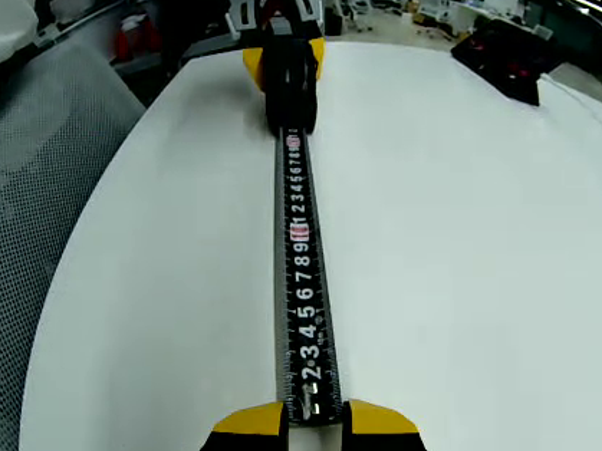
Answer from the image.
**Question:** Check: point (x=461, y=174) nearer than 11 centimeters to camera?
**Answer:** No.

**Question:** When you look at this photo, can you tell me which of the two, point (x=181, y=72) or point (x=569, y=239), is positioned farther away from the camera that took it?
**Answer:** Point (x=181, y=72).

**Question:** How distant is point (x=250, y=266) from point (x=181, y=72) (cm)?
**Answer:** 43.7 centimeters.

